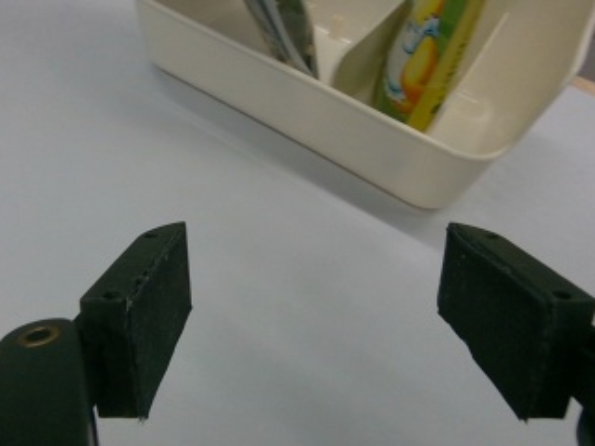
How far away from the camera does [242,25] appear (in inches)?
11.84

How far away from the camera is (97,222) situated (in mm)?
183

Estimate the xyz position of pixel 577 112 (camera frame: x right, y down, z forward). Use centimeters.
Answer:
(21.3, -8.4, 31.3)

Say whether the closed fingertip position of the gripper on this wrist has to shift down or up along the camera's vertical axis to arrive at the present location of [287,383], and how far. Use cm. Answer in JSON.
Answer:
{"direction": "down", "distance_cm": 5.6}

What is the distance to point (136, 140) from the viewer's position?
0.714 feet

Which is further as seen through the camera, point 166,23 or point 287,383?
point 166,23

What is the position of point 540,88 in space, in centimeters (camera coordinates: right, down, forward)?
(12.0, -6.7, 20.3)

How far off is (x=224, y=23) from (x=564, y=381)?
30.3 centimetres

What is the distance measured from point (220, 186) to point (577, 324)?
168 mm

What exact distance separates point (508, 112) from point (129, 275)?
0.265 meters

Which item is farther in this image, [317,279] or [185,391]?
[317,279]

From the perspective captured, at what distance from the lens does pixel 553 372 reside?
7.2 cm

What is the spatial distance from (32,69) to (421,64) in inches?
8.82

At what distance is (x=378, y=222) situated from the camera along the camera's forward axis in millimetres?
213

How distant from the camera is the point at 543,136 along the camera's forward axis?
287mm

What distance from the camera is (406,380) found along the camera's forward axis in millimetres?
165

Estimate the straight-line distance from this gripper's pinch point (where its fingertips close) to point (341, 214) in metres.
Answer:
0.101

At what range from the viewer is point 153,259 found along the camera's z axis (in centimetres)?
7.6

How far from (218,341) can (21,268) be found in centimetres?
8.8

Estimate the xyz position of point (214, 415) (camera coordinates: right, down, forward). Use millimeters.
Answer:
(-30, 69, 144)

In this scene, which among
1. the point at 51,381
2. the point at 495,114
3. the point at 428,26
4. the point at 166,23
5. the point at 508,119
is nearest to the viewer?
the point at 51,381

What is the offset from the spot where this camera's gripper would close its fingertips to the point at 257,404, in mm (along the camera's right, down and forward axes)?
(-19, 61, 37)

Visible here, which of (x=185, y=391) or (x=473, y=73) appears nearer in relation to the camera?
(x=185, y=391)

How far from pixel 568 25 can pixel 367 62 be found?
110mm

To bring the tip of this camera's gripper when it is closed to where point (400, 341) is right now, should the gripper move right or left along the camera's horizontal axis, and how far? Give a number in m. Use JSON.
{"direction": "right", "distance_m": 0.040}

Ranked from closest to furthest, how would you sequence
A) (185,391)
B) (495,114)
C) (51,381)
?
(51,381), (185,391), (495,114)

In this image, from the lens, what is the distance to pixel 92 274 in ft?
0.549
